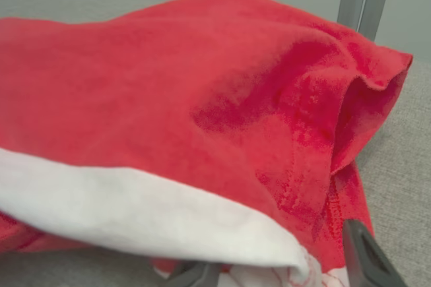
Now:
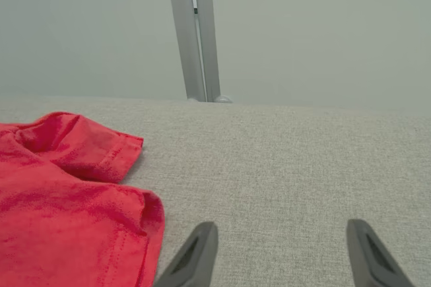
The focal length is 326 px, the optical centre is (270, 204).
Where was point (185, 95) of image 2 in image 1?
hidden
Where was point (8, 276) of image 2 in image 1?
out of view
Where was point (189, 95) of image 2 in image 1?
hidden
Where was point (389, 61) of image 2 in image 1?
out of view
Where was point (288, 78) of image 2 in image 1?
out of view
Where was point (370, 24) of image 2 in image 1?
out of view
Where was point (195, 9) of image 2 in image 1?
out of view
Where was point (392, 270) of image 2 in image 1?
on the gripper
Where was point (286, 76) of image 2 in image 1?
out of view
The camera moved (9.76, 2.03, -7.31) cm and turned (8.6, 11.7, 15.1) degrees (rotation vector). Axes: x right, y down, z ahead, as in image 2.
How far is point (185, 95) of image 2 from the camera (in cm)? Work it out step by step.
Match in image 1: hidden, so can't triangulate
Depth ≈ 69.5 cm
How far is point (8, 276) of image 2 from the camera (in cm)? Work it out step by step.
Match in image 1: out of view, so can't triangulate
Depth ≈ 16.6 cm
